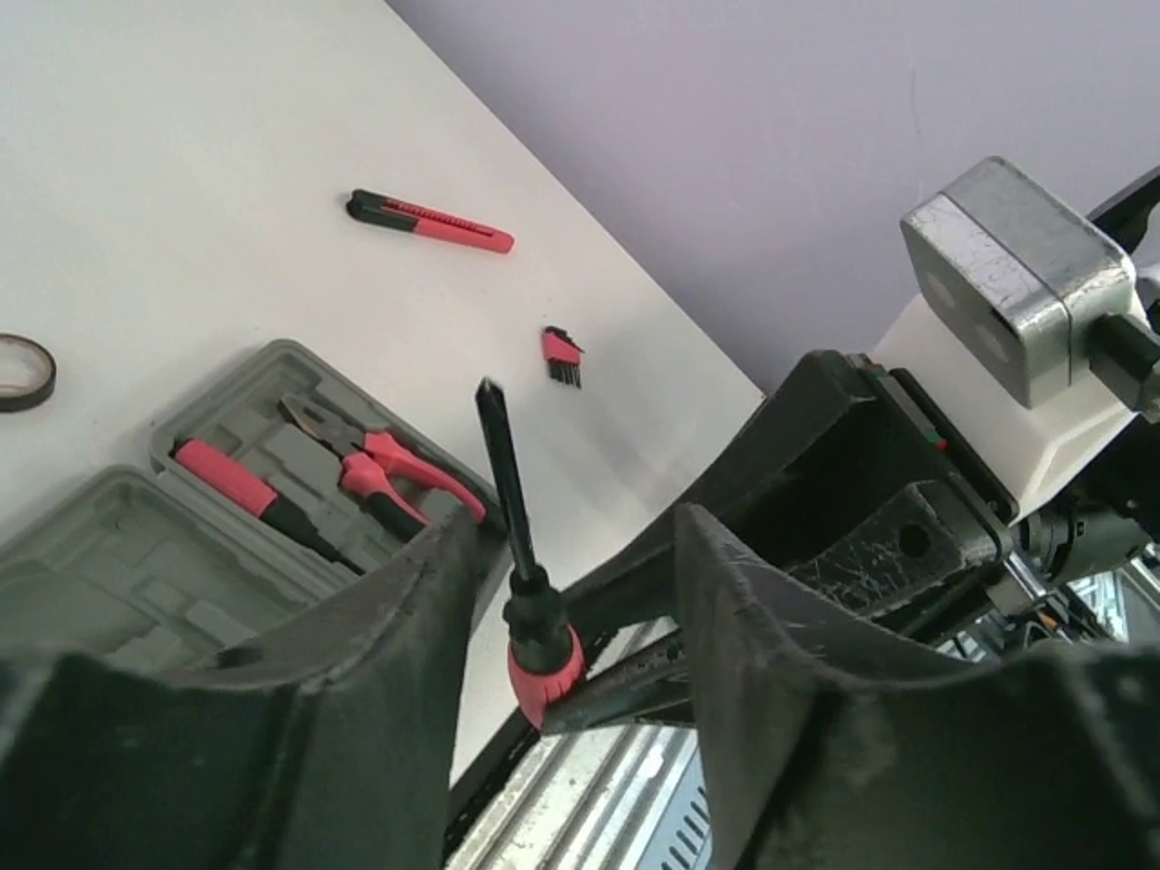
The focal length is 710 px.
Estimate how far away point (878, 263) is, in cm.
73.0
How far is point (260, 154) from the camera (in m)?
0.554
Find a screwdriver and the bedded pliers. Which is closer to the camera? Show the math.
Screwdriver: at (200, 457), depth ≈ 36.7 cm
Bedded pliers: at (372, 457), depth ≈ 43.4 cm
Compare the depths: 36.7 < 43.4
Closer to the camera: screwdriver
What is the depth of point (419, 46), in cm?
79.7
